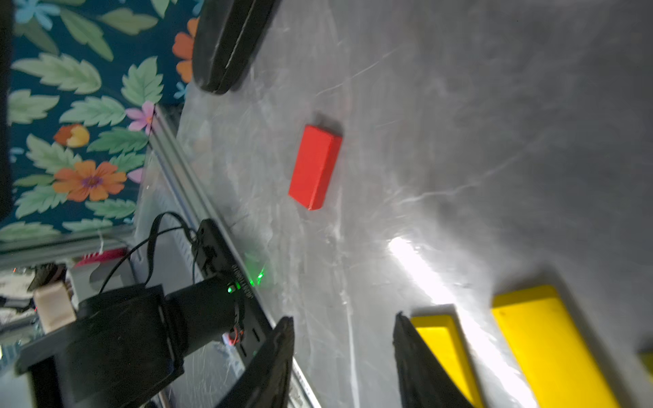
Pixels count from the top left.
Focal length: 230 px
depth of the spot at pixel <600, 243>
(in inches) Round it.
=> The camera is 4 inches from the spot at pixel <600, 243>.
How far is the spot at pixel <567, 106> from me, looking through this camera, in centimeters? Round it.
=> 11 centimeters or so.
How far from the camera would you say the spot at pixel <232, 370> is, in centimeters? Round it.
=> The depth is 30 centimeters.
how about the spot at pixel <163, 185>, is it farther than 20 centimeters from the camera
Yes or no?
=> yes
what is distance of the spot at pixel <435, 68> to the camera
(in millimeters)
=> 136 millimeters or so.
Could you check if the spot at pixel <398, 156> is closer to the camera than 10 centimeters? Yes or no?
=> no
